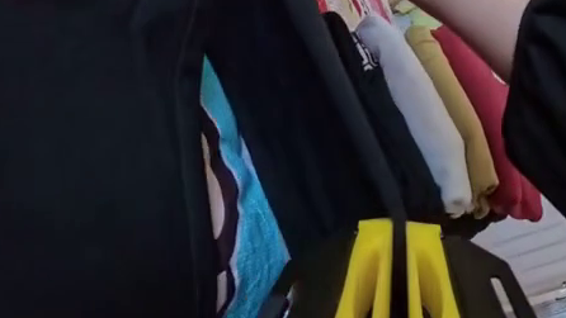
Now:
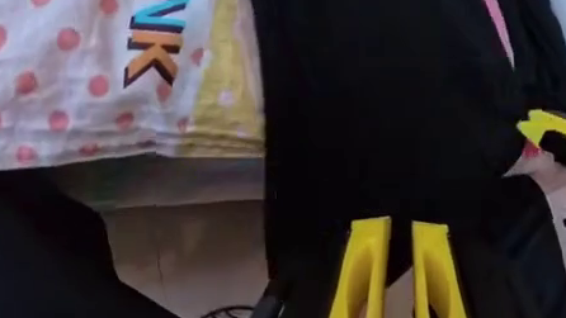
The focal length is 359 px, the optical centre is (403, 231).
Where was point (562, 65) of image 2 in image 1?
[409, 159]
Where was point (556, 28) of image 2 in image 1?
[399, 121]
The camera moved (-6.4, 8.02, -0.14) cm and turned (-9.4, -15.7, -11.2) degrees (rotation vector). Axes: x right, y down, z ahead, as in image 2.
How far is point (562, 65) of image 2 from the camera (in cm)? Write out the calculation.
In image 1: (409, 159)
Lens distortion: too large to triangulate
Estimated depth ≈ 47.7 cm
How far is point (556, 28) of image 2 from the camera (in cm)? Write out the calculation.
In image 1: (399, 121)
Lens distortion: too large to triangulate
Estimated depth ≈ 47.6 cm
